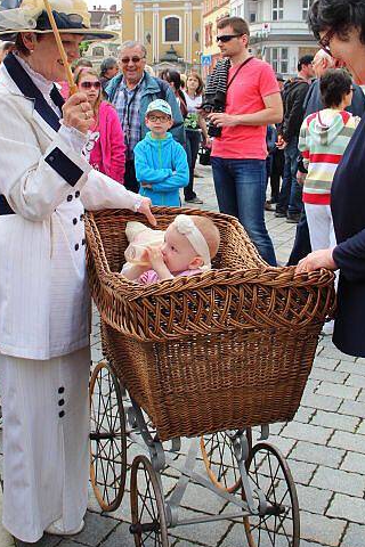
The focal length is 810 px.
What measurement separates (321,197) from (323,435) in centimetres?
216

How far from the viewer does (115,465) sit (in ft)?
12.7

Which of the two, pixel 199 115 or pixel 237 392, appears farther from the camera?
pixel 199 115

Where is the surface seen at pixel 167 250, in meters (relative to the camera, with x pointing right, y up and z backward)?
(-0.06, 0.09, -3.15)

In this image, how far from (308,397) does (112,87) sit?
415 cm

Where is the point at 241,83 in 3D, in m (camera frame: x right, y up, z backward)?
(0.47, 1.52, -6.41)

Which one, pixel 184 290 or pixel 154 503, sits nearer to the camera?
pixel 184 290

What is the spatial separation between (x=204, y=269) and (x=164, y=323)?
61 centimetres

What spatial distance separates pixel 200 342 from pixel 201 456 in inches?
64.5

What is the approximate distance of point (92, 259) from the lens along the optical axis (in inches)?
124

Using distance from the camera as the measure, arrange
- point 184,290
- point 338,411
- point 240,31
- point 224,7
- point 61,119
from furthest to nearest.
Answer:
point 224,7
point 240,31
point 338,411
point 61,119
point 184,290

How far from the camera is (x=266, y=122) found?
6.33 meters

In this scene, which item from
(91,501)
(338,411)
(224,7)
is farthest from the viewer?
(224,7)

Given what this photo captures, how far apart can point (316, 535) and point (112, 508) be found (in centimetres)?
88

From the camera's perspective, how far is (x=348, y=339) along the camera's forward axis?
8.42ft

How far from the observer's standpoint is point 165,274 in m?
3.11

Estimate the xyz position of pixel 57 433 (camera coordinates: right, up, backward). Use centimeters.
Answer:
(-50, -64, -335)

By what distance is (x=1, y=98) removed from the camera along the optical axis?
2943 millimetres

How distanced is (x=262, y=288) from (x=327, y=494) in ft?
5.18

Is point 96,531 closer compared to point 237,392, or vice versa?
point 237,392

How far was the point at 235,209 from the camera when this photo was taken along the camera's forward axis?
6808 mm

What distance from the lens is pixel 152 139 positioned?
6383 mm

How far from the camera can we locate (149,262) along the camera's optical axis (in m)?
3.16
